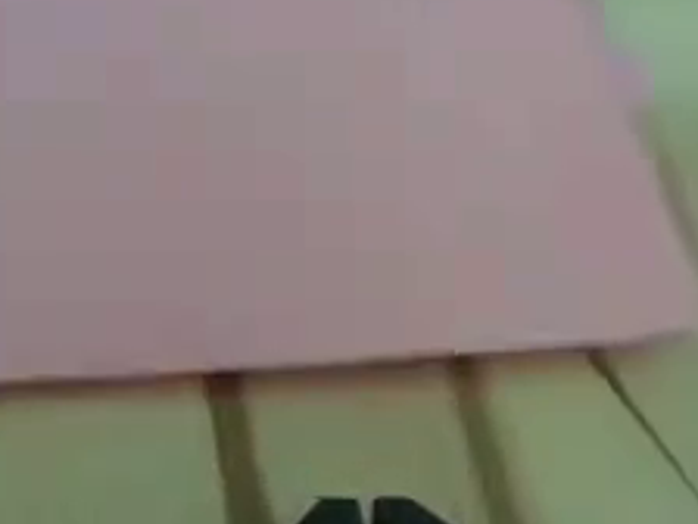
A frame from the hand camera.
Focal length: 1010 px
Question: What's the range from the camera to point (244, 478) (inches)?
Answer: 4.3in.

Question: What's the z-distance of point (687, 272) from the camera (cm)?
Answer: 15.3cm.

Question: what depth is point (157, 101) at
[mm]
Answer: 131mm.

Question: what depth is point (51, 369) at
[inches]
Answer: 4.2in.

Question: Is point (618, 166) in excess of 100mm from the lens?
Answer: Yes.

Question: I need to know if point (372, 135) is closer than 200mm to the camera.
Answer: Yes.

